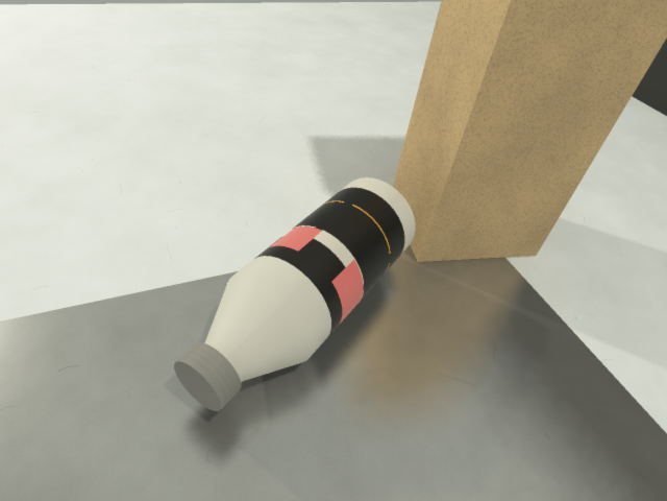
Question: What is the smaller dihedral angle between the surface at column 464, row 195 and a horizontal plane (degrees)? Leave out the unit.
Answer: 90

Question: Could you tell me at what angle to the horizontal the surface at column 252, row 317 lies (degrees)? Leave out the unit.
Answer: 28

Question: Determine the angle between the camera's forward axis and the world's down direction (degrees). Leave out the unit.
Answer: 47

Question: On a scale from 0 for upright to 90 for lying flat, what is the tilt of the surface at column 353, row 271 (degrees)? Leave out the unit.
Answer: 38

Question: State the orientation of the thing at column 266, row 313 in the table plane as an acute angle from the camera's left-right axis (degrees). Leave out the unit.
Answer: 56

